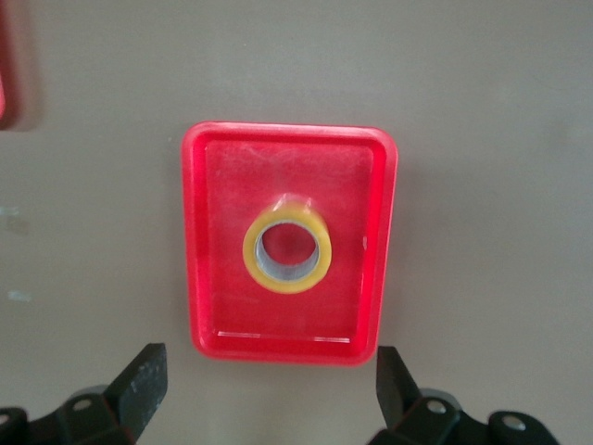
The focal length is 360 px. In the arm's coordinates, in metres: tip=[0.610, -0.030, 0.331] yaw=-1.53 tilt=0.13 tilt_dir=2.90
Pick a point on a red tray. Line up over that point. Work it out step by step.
Red tray: pixel (244, 169)
Spot straight below the gripper: (296, 217)
Gap right in the image ≈ -0.070 m
Gap up in the image ≈ 0.053 m
Image right, in the arm's axes = (cos(yaw), sin(yaw)) = (cos(-1.53), sin(-1.53)) = (0.041, -0.999)
Image up, in the arm's axes = (-sin(yaw), cos(yaw)) = (0.999, 0.041)
Move = gap right · image right + gap up · image up = -0.070 · (0.041, -0.999) + 0.053 · (0.999, 0.041) = (0.050, 0.072) m
New position = tip + move = (0.610, -0.030) + (0.050, 0.072) = (0.660, 0.042) m
Distance to move = √(0.050² + 0.072²) = 0.088 m
Lined up before the move (within 0.02 m)? 0.088 ≥ 0.02, so no
